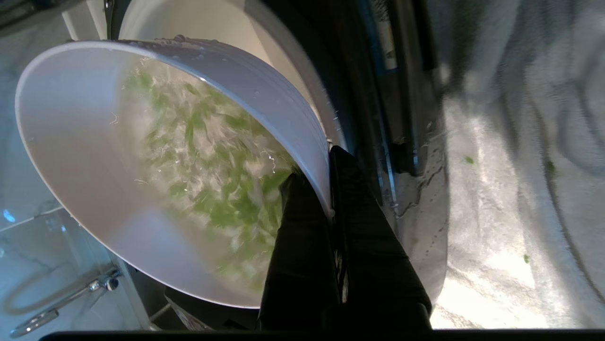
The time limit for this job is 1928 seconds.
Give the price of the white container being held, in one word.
Unknown
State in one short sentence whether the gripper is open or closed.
The gripper is closed on the rim of a white container.
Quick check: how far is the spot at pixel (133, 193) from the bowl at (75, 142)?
approximately 3.4 cm
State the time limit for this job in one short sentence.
The time limit is 1928 seconds.
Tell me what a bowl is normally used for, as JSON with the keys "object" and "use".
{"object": "bowl", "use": "holding food or liquid"}
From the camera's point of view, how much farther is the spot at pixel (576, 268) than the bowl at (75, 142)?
approximately 8.5 cm
